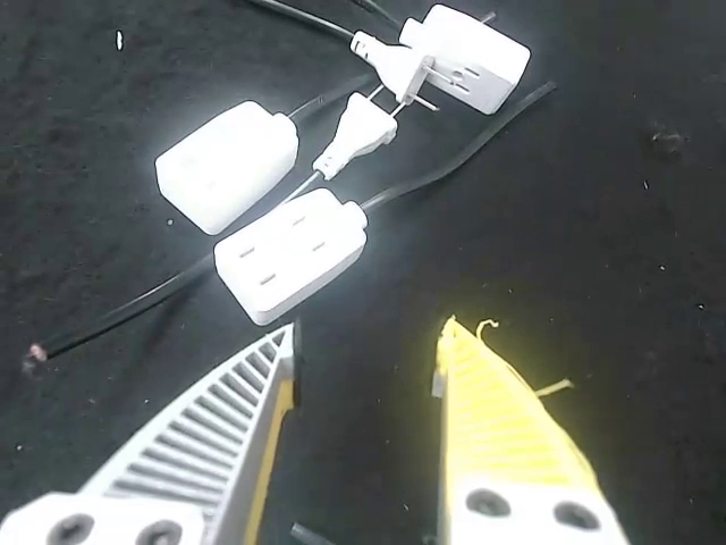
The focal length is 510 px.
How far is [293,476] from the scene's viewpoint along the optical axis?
0.166 meters

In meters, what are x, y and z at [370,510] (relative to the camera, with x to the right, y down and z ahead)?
(0.007, 0.079, 0.166)

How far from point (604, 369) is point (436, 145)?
0.380 ft

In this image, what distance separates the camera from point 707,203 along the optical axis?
25.1cm

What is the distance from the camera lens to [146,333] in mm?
175

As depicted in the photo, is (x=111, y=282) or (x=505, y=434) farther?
(x=111, y=282)

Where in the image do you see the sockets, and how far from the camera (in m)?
(289, 257), 0.176 m

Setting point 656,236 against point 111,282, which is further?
point 656,236

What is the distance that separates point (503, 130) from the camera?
245 millimetres

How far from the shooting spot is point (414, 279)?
202 mm

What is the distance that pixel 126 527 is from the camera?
2.60 inches

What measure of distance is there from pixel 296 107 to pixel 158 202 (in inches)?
2.88

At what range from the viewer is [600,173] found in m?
0.246

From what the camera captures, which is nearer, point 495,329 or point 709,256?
point 495,329

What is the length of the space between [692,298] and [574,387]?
7.7 cm

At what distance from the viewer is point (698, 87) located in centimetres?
28.7

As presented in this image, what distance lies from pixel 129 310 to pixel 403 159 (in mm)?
126

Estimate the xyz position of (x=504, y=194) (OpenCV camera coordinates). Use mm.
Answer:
(69, -31, 229)
